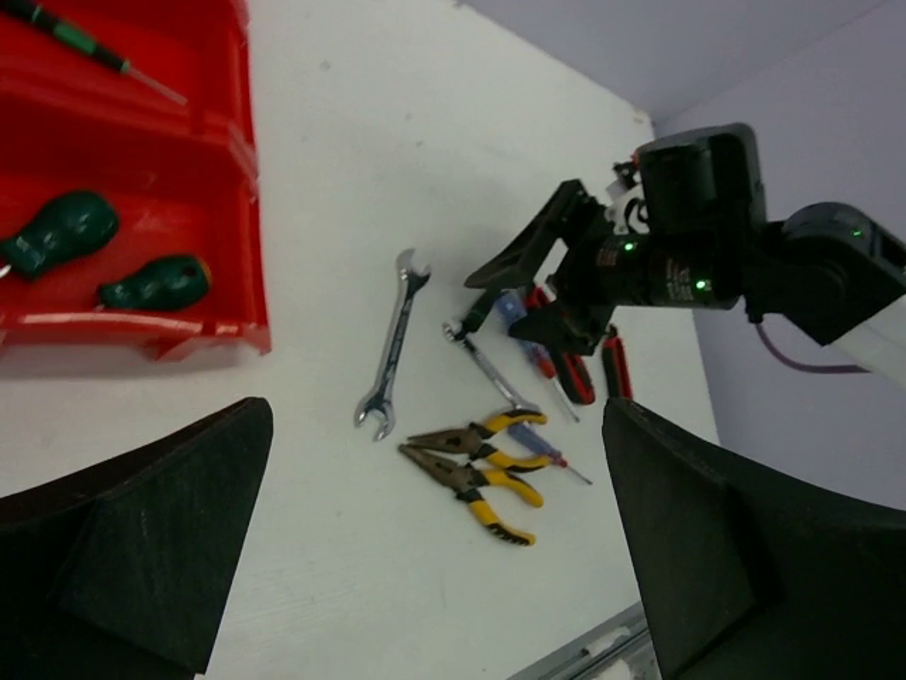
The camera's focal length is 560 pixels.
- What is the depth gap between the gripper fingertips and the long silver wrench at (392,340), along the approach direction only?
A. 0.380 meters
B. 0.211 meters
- B.
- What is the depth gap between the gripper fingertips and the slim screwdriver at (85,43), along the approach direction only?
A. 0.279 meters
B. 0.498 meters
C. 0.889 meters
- A.
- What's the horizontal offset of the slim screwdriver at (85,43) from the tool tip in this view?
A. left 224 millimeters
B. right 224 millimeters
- A.
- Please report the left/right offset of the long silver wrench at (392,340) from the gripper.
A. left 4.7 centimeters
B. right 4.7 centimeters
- A.
